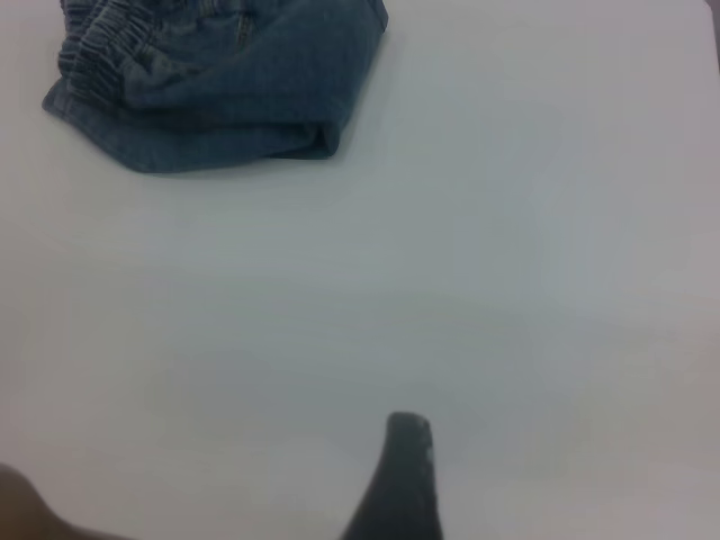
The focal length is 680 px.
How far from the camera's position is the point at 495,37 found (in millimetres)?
613

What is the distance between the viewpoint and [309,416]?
0.422m

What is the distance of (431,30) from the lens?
2.033 feet

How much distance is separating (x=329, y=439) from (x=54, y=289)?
0.727 ft

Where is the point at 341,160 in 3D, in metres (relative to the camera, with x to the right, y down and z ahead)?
(-0.010, -0.091, 0.538)

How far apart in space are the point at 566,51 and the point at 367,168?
21.8 cm

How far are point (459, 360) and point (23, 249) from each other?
1.051ft

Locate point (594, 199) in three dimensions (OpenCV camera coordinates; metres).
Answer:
(0.178, -0.057, 0.509)

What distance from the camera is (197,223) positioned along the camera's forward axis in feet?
1.663

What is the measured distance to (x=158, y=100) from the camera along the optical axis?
534 millimetres

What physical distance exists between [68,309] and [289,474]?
0.635 feet

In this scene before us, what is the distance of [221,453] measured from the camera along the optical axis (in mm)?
411

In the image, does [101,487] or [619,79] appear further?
[619,79]

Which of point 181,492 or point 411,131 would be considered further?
point 411,131

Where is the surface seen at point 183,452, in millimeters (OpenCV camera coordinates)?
(-102, 106, 412)

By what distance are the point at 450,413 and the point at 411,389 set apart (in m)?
0.028

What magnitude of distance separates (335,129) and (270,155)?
56mm

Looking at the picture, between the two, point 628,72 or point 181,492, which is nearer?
point 181,492

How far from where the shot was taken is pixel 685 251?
1.581 feet

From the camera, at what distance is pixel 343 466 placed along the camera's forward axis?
0.405 meters

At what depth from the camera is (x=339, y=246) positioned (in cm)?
49.2
